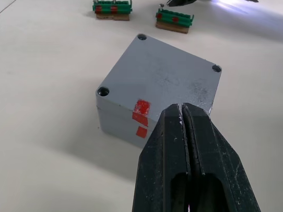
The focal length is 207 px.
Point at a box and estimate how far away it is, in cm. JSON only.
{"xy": [119, 117], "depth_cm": 14.6}
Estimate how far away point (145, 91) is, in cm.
14.6
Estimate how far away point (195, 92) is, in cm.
15.3
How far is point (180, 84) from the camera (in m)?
0.156
